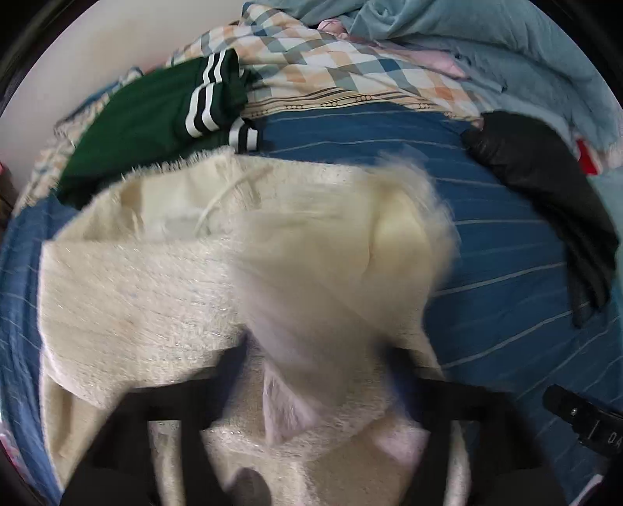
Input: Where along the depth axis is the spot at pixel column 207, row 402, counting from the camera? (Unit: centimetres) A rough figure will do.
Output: 6
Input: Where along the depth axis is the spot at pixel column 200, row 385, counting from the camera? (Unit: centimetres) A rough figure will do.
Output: 7
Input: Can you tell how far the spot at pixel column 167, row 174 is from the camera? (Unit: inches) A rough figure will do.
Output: 9
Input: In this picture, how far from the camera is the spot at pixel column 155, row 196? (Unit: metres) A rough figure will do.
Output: 0.21
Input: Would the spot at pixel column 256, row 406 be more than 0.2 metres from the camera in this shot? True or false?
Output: false
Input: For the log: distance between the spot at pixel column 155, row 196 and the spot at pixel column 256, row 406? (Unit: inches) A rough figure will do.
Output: 9
